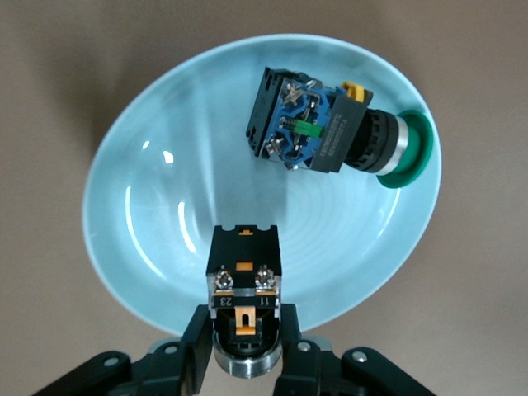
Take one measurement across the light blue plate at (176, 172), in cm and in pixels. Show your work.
Real size ≈ 17.3 cm
Opposite edges: (86, 189), (440, 177)
Size in the image = √((440 − 86)² + (189 − 177)²) = 354 px
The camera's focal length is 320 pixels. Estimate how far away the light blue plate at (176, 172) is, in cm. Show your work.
Depth = focal length × real size ÷ size in the image = 320 × 17.3 ÷ 354 = 15.6 cm
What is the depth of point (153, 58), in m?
0.128
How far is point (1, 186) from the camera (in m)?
0.141
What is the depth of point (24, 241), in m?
0.157
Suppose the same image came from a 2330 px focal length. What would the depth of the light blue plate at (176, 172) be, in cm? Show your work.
Depth = focal length × real size ÷ size in the image = 2330 × 17.3 ÷ 354 = 113.9 cm
